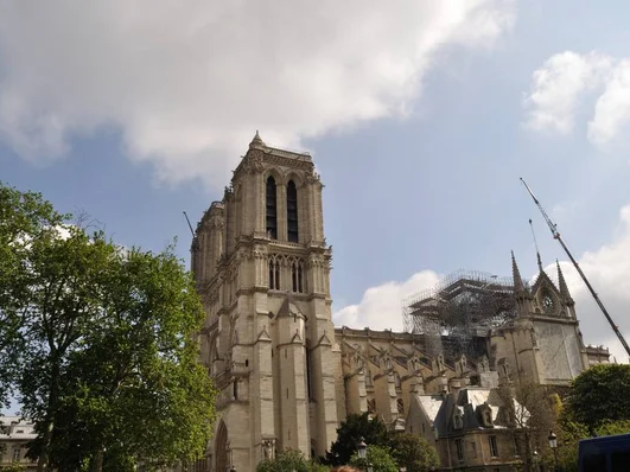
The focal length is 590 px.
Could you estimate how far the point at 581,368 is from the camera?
59.7 m

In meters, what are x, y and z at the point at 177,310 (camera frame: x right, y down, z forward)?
(-6.44, 3.47, 27.71)

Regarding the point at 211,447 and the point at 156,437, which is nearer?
the point at 156,437

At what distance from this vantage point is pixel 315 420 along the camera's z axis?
49820 millimetres

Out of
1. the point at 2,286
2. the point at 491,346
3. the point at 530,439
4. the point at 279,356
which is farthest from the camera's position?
the point at 491,346

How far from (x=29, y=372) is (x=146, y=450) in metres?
6.04

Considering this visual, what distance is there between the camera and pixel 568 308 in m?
63.9

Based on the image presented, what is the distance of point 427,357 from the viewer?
6548cm

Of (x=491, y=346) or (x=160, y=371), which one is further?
(x=491, y=346)

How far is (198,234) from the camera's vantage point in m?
73.5

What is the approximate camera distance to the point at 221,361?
53.7 meters

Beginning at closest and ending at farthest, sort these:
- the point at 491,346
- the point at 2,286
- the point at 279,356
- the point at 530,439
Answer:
the point at 2,286
the point at 530,439
the point at 279,356
the point at 491,346

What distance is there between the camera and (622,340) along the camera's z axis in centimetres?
5129

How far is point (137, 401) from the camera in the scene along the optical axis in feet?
83.4

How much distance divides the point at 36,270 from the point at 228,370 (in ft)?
87.5

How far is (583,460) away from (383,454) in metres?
23.7

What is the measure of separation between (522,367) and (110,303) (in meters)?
42.2

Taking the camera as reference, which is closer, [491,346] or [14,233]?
[14,233]

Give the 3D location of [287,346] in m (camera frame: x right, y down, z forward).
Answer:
(-2.31, 9.41, 50.05)

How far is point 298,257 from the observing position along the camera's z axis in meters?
56.3

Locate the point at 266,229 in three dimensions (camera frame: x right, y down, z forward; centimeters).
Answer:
(-467, -63, 5671)

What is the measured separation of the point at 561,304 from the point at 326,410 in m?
30.8

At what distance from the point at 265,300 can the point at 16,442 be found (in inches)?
1339
